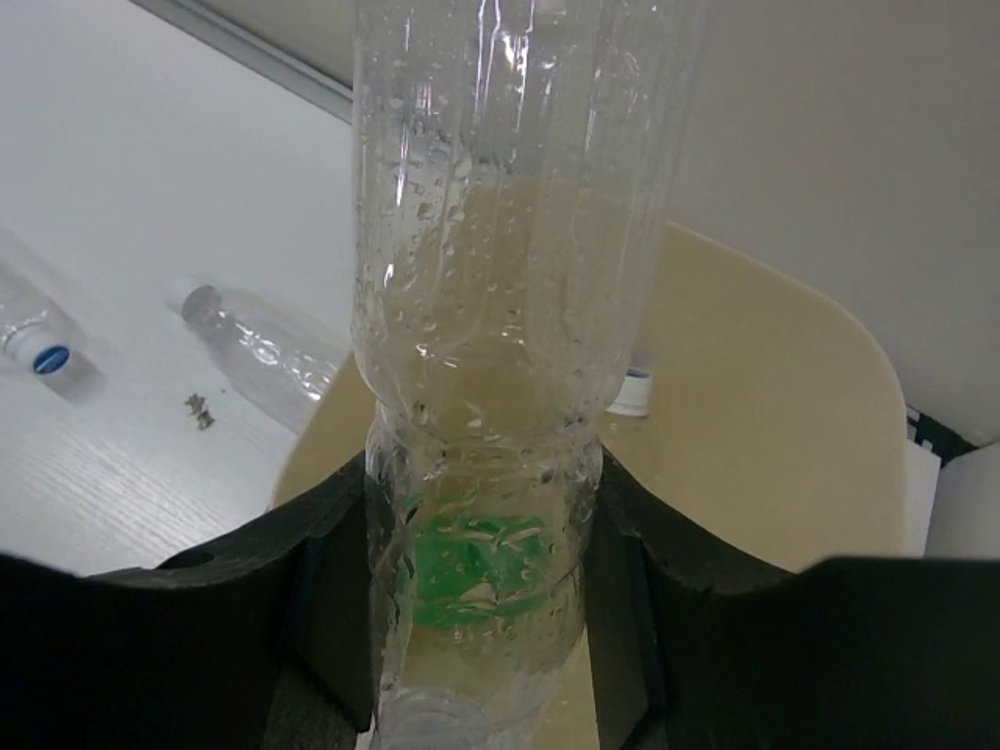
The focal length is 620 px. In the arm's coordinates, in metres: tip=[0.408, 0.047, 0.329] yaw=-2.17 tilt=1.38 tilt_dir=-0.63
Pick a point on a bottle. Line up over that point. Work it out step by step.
Bottle: pixel (272, 352)
Going straight down, the gripper lands at: (489, 449)
Offset right in the picture ≈ -0.134 m
Offset up in the picture ≈ 0.191 m
Picture right, in the arm's axes = (cos(yaw), sin(yaw)) = (cos(-2.17), sin(-2.17)) = (-0.564, -0.826)
Picture up, in the arm's axes = (-sin(yaw), cos(yaw)) = (0.826, -0.564)
Move = offset right × picture right + offset up × picture up = -0.134 × (-0.564, -0.826) + 0.191 × (0.826, -0.564) = (0.233, 0.003) m
Goal = tip + move = (0.408, 0.047) + (0.233, 0.003) = (0.641, 0.050) m
Length of the move = √(0.233² + 0.003²) = 0.233 m
Lined up before moving (within 0.02 m)? 0.233 ≥ 0.02, so no
